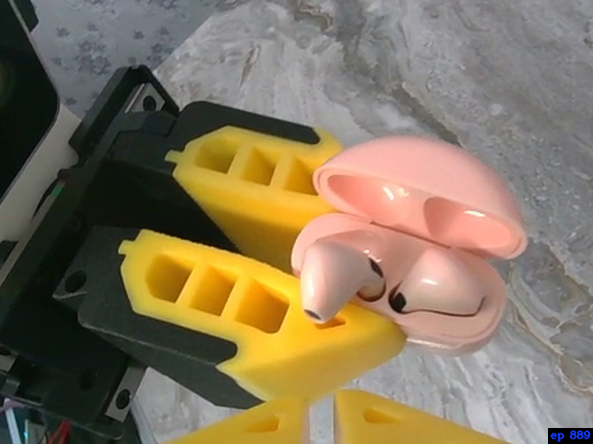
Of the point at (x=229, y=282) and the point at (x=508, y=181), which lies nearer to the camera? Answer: The point at (x=229, y=282)
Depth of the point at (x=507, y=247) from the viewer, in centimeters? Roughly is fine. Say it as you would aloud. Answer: Eleven centimetres
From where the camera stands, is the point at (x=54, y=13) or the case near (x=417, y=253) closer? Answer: The case near (x=417, y=253)
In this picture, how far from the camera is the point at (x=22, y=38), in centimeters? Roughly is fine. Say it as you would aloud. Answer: Twelve centimetres
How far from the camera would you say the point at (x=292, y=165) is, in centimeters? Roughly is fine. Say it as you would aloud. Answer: Fourteen centimetres
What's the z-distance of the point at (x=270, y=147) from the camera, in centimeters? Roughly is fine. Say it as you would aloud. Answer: Fourteen centimetres
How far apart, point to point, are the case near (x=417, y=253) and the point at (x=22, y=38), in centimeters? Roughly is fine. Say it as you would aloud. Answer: Ten centimetres
